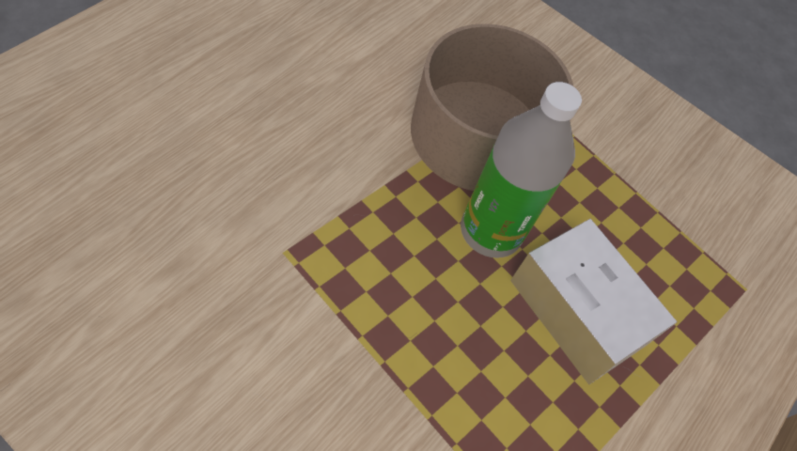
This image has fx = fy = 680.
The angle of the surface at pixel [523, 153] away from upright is 27 degrees.
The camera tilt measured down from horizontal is 59 degrees.
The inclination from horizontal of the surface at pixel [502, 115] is 0 degrees.
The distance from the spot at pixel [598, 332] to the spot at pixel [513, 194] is 0.147 meters.
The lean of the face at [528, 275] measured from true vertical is 0 degrees.
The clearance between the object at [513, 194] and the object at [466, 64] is 0.011 meters.
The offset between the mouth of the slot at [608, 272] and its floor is 0.005 meters.
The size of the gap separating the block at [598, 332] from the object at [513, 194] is 0.024 meters.
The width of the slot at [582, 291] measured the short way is 0.013 meters.
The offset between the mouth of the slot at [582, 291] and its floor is 0.004 meters.
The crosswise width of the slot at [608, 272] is 0.010 meters.
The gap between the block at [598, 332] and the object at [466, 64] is 0.089 meters.
